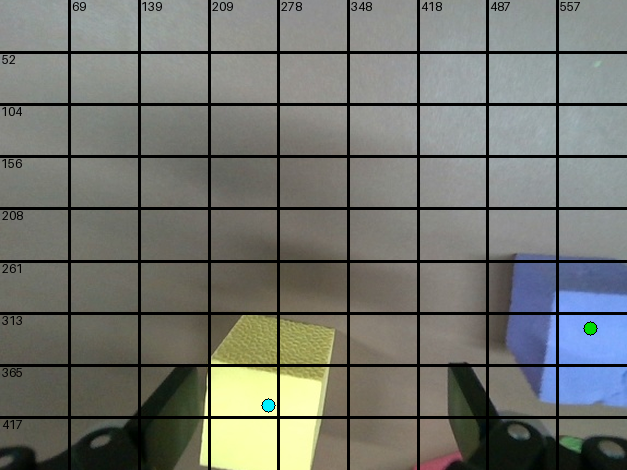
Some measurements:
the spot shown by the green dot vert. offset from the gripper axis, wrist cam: up by 4 millimetres
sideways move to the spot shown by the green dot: right by 121 millimetres
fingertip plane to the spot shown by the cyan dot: 42 millimetres
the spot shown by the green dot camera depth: 194 millimetres
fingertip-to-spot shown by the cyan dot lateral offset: left by 31 millimetres
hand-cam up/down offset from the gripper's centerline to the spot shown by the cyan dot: down by 40 millimetres
